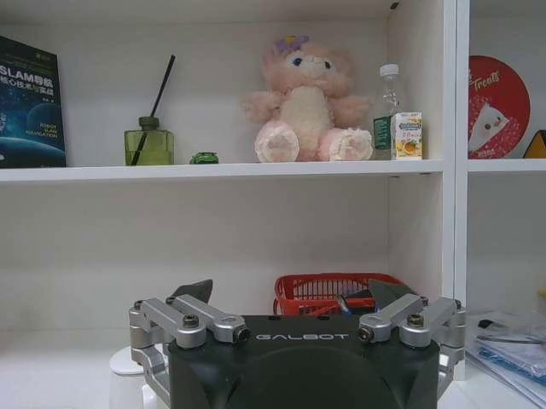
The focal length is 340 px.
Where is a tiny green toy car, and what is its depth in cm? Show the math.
Location: (203, 157)
Edges: (191, 158), (218, 158)
Apparent span = 218 - 191 = 27 px
Physical span ≈ 4.3 cm
Distance from the camera = focal length × physical span / apparent span = 340 × 4.3 / 27 = 54.1 cm
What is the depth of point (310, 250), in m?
0.74
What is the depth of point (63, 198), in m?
0.73
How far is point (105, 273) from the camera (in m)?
0.74
